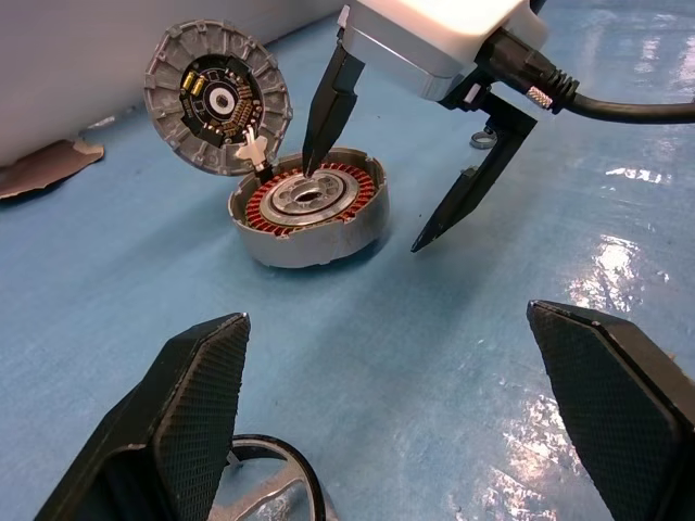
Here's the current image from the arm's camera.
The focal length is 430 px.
Question: How much distance lies between the point at (x=192, y=159) and the point at (x=444, y=486), point to point, in cm? Just the number.
Answer: 23.0

Question: Estimate depth: the point at (x=359, y=439). [cm] Just the number.
Answer: 18.3

Question: Say which is nearer to the lens: the point at (x=444, y=486) or the point at (x=643, y=40).
Answer: point at (x=444, y=486)

Question: Depth to the point at (x=344, y=390), please. [cm] Just the number.
Answer: 20.1

Question: Please tell me the depth of the point at (x=656, y=210) as seen from the camera. [cm] Just the number.
Answer: 25.7

